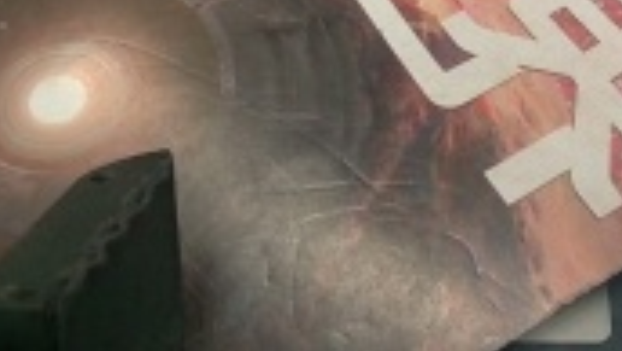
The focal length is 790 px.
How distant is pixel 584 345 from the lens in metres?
0.09

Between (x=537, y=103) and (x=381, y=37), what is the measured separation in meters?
0.02

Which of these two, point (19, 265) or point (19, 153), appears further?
point (19, 153)

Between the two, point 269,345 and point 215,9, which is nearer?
point 269,345

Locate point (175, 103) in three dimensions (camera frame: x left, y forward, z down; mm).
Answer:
(17, 102, -9)

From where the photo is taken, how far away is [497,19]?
0.11 metres

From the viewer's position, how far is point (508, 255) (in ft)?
0.30

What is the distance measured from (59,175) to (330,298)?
0.04 metres

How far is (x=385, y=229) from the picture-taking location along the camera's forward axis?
0.304 feet

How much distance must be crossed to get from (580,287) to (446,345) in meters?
0.02

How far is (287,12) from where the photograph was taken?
110 millimetres

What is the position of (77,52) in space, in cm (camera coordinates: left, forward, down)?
(3.1, 10.9, -1.7)

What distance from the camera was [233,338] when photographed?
0.09m

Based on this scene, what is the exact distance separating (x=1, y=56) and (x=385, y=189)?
5.6 centimetres

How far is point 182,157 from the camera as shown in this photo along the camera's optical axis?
0.324ft

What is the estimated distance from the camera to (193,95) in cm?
10.3

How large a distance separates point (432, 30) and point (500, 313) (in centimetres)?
4.0

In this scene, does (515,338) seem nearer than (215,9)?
Yes

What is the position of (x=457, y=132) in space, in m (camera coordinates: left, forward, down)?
(-0.018, 0.097, -0.005)

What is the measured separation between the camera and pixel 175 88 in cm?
10.3

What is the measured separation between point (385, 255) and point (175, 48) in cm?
4.1
